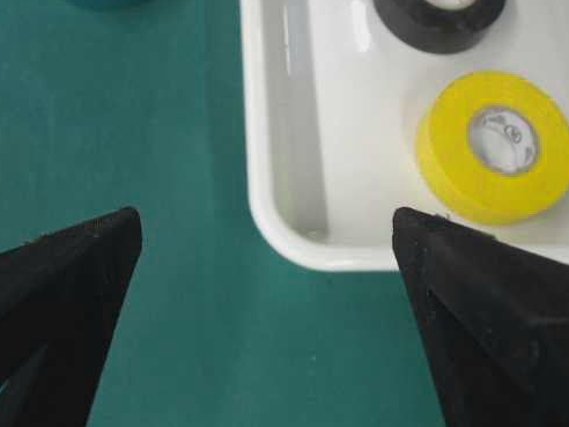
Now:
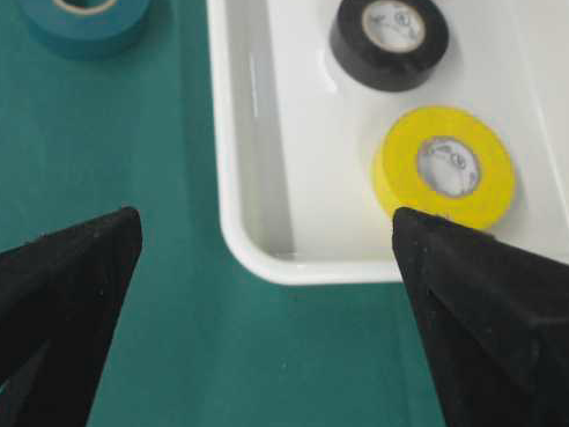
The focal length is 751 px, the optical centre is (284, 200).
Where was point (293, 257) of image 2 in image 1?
[327, 237]
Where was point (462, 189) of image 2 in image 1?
[517, 165]
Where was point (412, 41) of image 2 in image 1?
out of view
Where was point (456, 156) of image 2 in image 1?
[510, 129]
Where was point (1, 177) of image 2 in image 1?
[5, 139]
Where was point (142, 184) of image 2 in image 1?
[161, 151]
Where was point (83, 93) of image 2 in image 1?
[98, 46]
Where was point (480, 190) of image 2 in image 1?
[537, 167]
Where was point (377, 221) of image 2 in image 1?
[420, 198]
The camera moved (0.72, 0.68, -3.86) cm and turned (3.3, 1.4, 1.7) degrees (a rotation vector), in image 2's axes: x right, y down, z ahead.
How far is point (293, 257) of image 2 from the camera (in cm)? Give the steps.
Same point in image 1: (327, 237)
Lens distortion: small
With the camera's turn undone = (327, 237) rotated by (-3.3, -1.4, -1.7) degrees = (310, 279)
Shift in y = 279 - 257 = 22 px
Pixels from centre = 279 - 200 = 79 px
Depth = (focal length * move down - pixels from centre * move ahead) / shift = (751 * 0.68 - 79 * (-3.86)) / 22 = (510.68 - (-304.94)) / 22 = 815.62 / 22 = 37.1 cm
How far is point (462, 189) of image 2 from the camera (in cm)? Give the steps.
Same point in image 1: (517, 165)
Lens distortion: small
With the camera's turn undone = (517, 165) rotated by (-3.3, -1.4, -1.7) degrees = (496, 202)
Shift in x = 496 - 462 = 34 px
Pixels from centre = 496 - 284 = 212 px
Depth = (focal length * move right - pixels from centre * move ahead) / shift = (751 * 0.72 - 212 * (-3.86)) / 34 = (540.72 - (-818.32)) / 34 = 1359.04 / 34 = 40.0 cm
